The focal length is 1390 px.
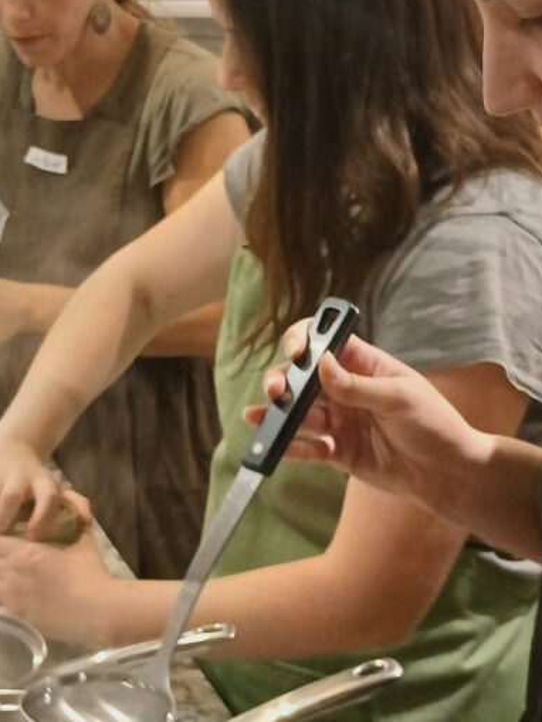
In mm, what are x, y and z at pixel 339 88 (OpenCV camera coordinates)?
(61, -240, 1227)

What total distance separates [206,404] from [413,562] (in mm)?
703

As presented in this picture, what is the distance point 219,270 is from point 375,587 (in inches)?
19.6

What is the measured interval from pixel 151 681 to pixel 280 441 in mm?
185

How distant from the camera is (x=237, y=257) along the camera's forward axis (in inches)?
59.1

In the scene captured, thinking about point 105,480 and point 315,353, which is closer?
point 315,353

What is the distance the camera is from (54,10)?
1743mm

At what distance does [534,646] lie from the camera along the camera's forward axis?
869 mm

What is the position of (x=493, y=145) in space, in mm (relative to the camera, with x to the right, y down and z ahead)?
(194, -188, 1210)

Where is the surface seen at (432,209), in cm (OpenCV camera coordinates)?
(14, -13, 120)

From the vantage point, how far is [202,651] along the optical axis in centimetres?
104

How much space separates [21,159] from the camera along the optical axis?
183cm

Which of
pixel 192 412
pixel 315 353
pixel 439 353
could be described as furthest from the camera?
pixel 192 412

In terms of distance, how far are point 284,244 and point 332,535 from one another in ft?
0.92

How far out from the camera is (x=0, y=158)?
1817 mm

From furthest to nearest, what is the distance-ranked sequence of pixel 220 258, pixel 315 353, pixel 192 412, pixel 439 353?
pixel 192 412, pixel 220 258, pixel 439 353, pixel 315 353

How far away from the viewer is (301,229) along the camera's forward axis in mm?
1274

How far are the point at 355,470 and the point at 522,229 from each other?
0.30 m

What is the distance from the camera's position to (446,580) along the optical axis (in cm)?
126

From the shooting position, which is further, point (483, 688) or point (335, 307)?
point (483, 688)

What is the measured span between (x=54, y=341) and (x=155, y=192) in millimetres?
278

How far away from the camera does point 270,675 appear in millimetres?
1312

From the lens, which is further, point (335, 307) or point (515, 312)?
point (515, 312)
